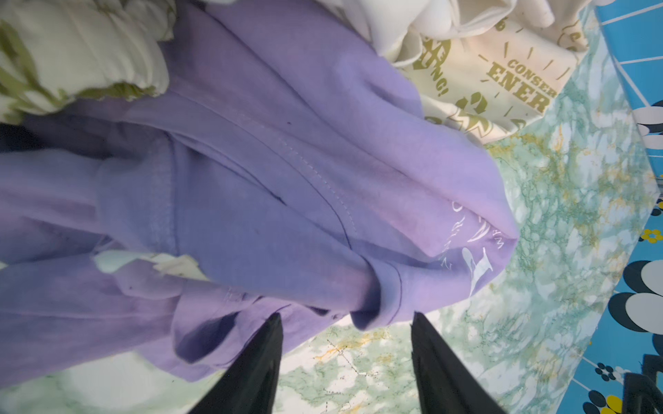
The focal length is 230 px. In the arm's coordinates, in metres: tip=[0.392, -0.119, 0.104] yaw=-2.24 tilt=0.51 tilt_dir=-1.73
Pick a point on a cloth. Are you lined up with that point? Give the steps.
Cloth: at (288, 179)
Spot straight below the gripper: (335, 312)
Error right in the image ≈ -0.014 m
Error up in the image ≈ 0.054 m
Image right, in the arm's axes = (cos(yaw), sin(yaw)) = (cos(-2.24), sin(-2.24)) = (-0.620, -0.784)
Image up, in the arm's axes = (-sin(yaw), cos(yaw)) = (0.784, -0.620)
Move = error right * image right + error up * image up = -0.014 * (-0.620, -0.784) + 0.054 * (0.784, -0.620) = (0.051, -0.023) m
Goal = tip + move = (0.392, -0.119) + (0.051, -0.023) = (0.443, -0.142) m
Length of the move = sqrt(0.051^2 + (-0.023)^2) = 0.056 m
Lined up (within 0.02 m)? 0.056 >= 0.02, so no
